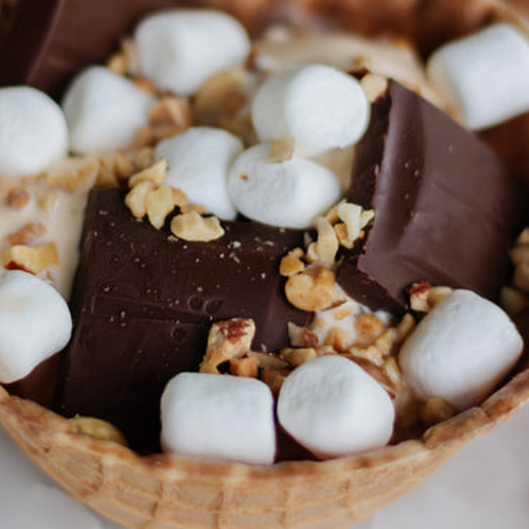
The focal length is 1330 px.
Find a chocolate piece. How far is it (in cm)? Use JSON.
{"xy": [160, 310], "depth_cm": 15.5}
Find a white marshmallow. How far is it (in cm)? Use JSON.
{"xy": [460, 350], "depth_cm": 15.5}
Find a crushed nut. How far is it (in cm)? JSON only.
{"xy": [219, 97], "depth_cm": 18.5}
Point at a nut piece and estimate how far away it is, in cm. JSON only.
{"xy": [227, 343], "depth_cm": 15.2}
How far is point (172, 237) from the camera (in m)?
0.16
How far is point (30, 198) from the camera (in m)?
0.17
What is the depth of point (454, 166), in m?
0.17
